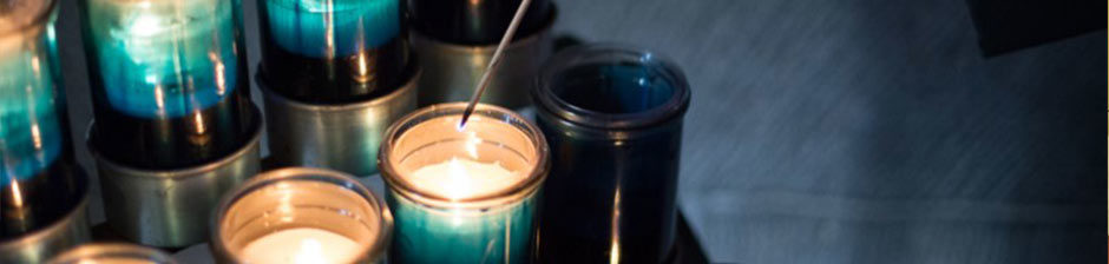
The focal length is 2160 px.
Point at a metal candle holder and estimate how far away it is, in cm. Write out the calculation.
Position in the image: (171, 193)
Opposite edges: (105, 213), (260, 165)
Apparent size = sqrt((260 - 105)^2 + (213 - 165)^2) = 162 px
True size: about 6.7 cm
Distance from the camera = focal length * true size / apparent size = 2160 * 6.7 / 162 = 89.3 cm
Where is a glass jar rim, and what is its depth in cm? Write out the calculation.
Position in the image: (468, 200)
Opposite edges: (378, 152), (548, 159)
Apparent size = sqrt((548 - 378)^2 + (159 - 152)^2) = 170 px
True size: about 6.7 cm
Distance from the camera = focal length * true size / apparent size = 2160 * 6.7 / 170 = 85.1 cm
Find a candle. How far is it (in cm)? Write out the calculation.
Position in the image: (464, 178)
Opposite edges: (411, 178), (523, 178)
Apparent size = 523 - 411 = 112 px
True size: about 4.7 cm
Distance from the camera = focal length * true size / apparent size = 2160 * 4.7 / 112 = 90.6 cm
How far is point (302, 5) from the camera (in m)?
0.900
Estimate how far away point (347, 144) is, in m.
0.949
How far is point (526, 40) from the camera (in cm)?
101.9
